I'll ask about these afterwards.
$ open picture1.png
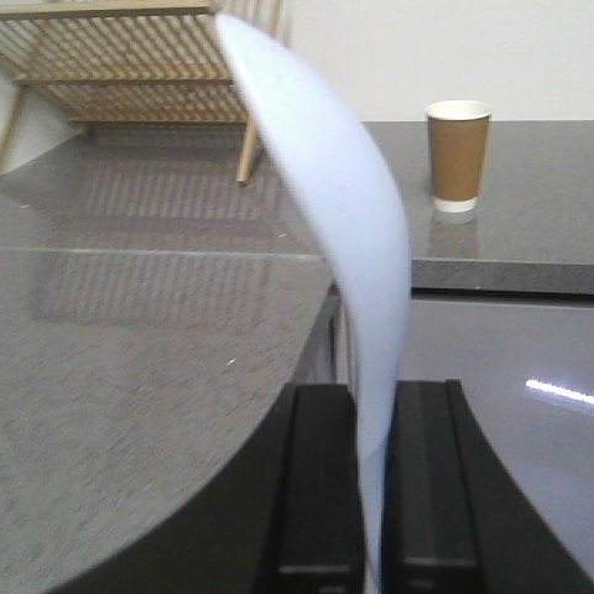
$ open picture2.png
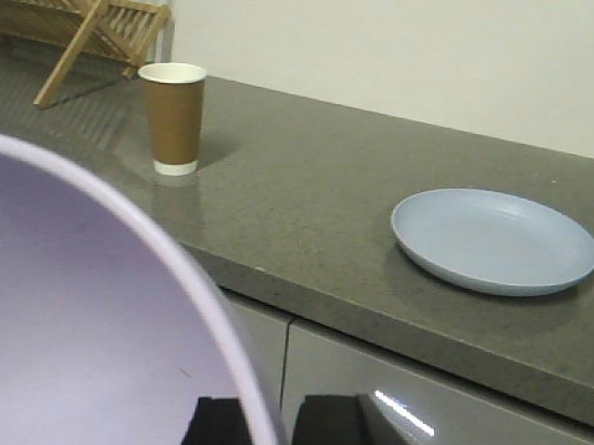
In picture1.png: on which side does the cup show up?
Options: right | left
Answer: right
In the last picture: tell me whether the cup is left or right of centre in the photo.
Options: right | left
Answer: left
